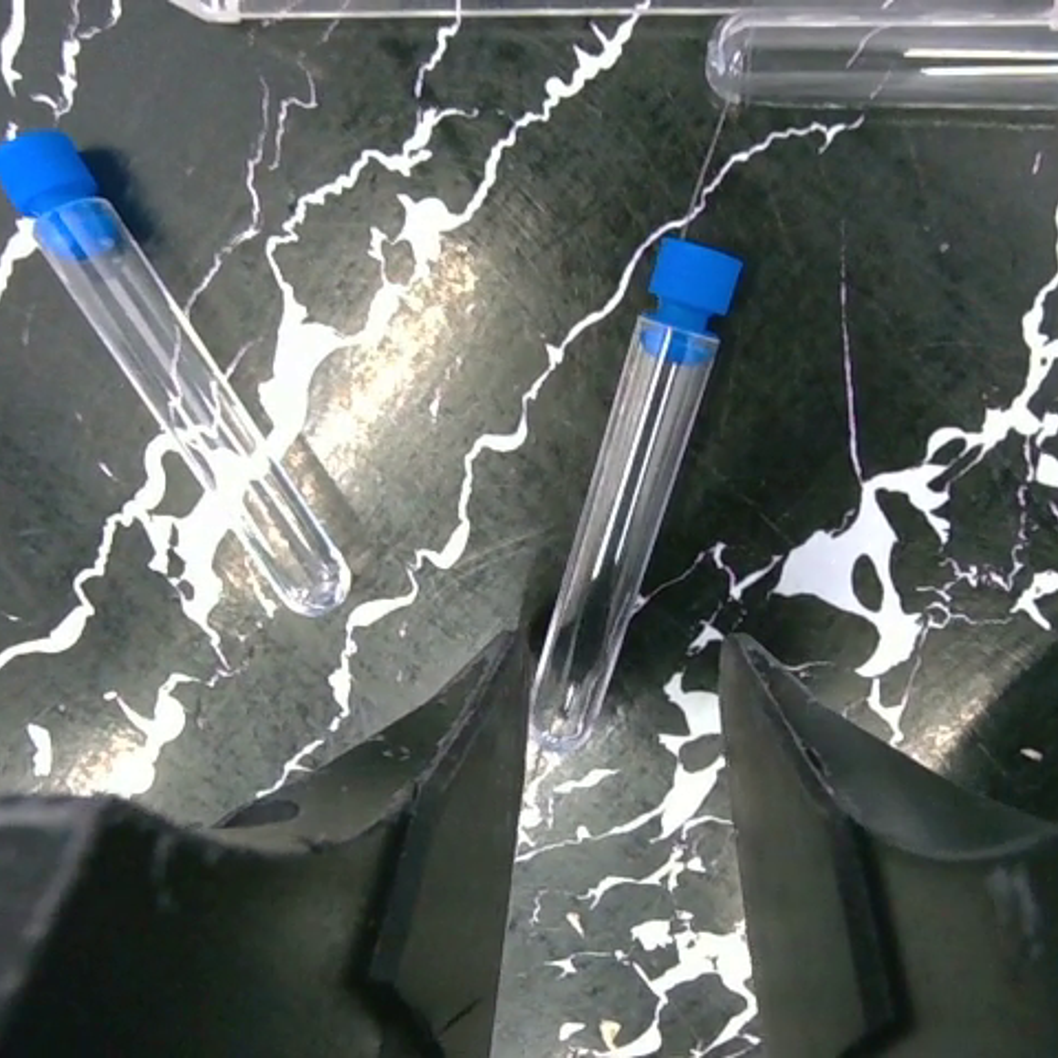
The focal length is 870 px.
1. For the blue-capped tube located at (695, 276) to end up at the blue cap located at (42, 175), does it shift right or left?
left
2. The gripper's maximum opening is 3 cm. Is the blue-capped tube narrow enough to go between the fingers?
Yes
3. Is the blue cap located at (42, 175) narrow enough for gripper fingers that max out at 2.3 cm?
Yes
